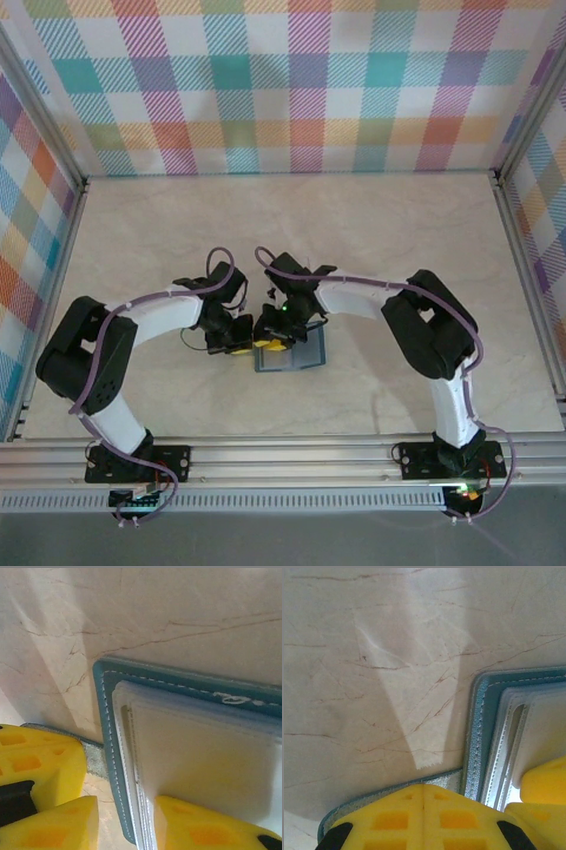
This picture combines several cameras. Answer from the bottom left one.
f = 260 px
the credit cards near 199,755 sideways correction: right 2 cm
